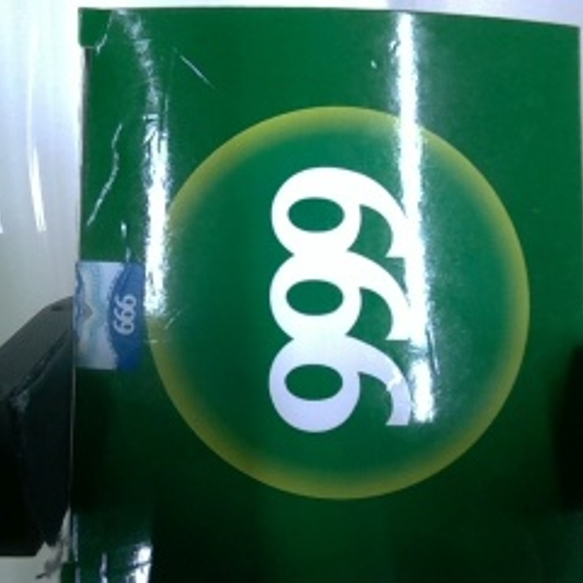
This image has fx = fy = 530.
Work out how long the small blue label is. 1.5 centimetres
What's the depth of the small blue label in this frame? 7.6 centimetres
